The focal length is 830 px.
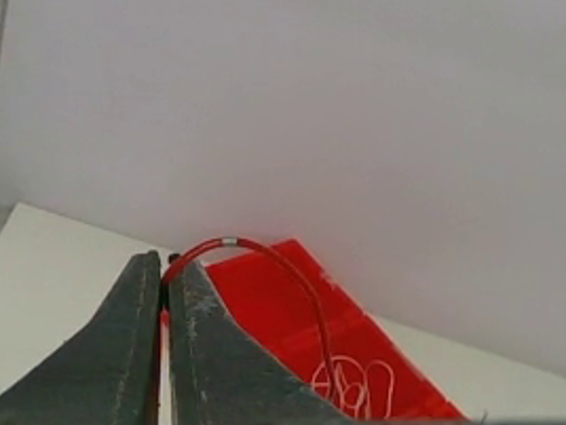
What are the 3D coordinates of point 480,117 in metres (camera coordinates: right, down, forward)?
(0.194, -0.096, 0.856)

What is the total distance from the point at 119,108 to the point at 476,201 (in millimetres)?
394

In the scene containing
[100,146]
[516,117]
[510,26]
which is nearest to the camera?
[510,26]

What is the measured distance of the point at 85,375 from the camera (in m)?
0.089

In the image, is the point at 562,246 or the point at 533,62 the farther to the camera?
the point at 562,246

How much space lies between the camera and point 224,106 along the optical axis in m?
0.867

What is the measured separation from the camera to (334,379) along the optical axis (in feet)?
2.901

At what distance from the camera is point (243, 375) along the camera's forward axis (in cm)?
9.1

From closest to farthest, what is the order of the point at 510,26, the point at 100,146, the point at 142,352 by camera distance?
the point at 142,352
the point at 510,26
the point at 100,146

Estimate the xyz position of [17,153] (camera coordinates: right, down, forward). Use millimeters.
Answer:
(-305, -68, 922)

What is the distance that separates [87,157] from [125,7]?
193 millimetres

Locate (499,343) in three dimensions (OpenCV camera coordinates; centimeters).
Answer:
(25.5, 15.5, 103.8)

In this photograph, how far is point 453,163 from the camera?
35.09 inches

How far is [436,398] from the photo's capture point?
2.761 ft

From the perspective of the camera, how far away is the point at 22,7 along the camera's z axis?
31.94 inches

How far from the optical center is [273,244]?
3.187 feet

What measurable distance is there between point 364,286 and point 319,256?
6.7 centimetres

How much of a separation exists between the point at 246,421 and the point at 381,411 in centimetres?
81.2

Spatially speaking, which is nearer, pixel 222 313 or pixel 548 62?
pixel 222 313

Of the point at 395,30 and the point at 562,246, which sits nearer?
the point at 395,30

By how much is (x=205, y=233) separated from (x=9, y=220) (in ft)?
0.755

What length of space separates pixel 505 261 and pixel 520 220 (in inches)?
2.22

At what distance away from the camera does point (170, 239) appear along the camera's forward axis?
0.981 meters
